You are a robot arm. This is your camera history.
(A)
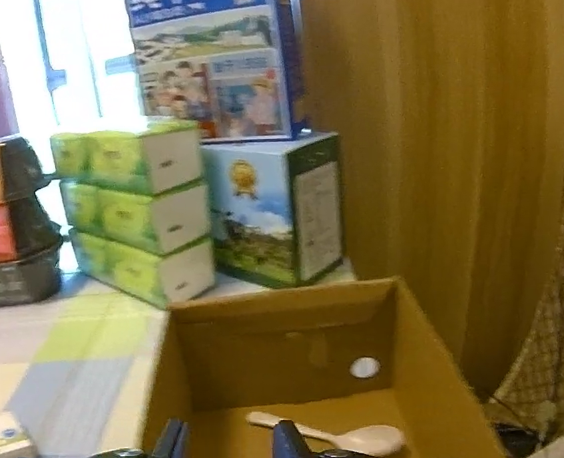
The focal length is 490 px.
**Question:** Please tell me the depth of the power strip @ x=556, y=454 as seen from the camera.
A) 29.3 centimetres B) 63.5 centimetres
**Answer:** B) 63.5 centimetres

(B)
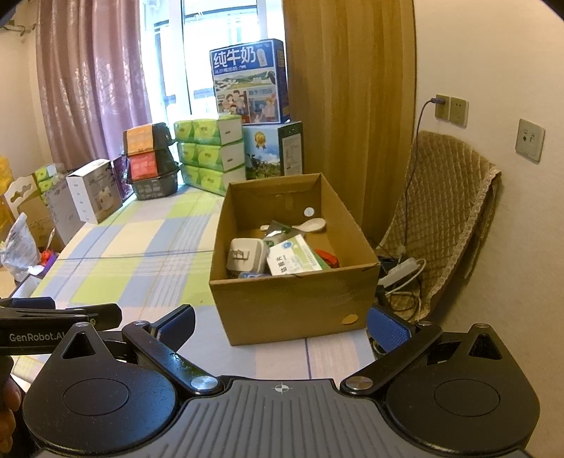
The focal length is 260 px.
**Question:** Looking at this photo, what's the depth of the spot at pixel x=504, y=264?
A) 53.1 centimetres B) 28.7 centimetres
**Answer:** A) 53.1 centimetres

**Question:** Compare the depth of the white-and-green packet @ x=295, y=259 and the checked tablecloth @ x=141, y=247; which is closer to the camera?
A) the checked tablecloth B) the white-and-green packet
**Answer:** B) the white-and-green packet

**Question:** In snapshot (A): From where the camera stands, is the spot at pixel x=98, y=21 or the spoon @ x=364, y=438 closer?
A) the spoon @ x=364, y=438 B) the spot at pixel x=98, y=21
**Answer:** A) the spoon @ x=364, y=438

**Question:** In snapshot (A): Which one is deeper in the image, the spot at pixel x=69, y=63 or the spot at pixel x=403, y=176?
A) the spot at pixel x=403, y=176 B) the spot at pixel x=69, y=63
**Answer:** B) the spot at pixel x=69, y=63

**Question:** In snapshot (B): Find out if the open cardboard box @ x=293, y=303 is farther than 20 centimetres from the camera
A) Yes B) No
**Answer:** A) Yes

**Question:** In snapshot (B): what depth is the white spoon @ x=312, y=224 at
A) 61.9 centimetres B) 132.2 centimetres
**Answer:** A) 61.9 centimetres

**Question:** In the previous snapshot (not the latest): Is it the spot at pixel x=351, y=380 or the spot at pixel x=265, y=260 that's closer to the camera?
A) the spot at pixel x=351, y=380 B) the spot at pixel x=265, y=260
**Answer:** A) the spot at pixel x=351, y=380

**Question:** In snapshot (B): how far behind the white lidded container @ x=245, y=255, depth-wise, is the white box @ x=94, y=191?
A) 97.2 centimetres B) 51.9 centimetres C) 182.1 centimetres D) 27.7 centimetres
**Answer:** D) 27.7 centimetres

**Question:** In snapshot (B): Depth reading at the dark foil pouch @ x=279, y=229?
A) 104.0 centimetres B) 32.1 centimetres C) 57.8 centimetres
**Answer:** C) 57.8 centimetres

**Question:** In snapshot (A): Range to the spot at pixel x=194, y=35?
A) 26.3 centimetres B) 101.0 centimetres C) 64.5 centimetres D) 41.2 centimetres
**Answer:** C) 64.5 centimetres

